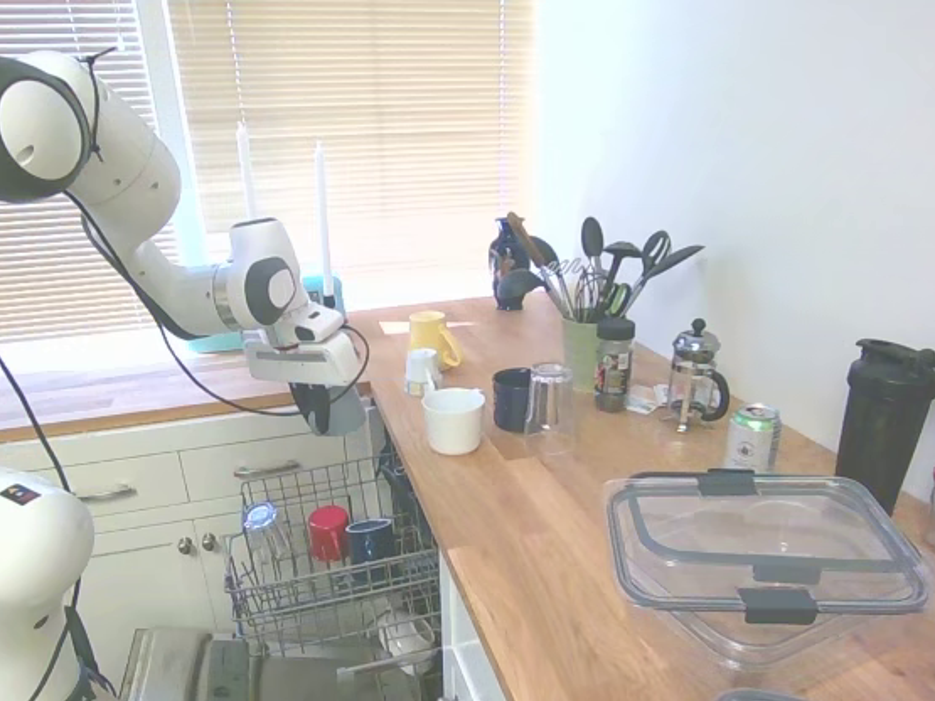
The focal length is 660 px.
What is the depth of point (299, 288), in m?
0.968
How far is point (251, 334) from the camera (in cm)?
104.9
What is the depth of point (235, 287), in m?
0.847
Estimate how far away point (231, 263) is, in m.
0.866
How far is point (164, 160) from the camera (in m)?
0.672
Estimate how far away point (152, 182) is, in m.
0.661
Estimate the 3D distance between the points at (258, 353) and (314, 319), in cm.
14.4
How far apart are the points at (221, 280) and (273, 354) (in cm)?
20.5
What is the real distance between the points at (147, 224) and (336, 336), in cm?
34.0
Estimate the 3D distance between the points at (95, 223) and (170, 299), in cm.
18.6
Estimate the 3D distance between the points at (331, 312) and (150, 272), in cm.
26.0
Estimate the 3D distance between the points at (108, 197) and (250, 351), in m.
0.428
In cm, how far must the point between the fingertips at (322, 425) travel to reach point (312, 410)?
3.4
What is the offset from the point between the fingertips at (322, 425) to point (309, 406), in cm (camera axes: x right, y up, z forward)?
-1.9, 3.1, -2.5
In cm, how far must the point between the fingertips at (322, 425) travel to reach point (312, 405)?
4.9
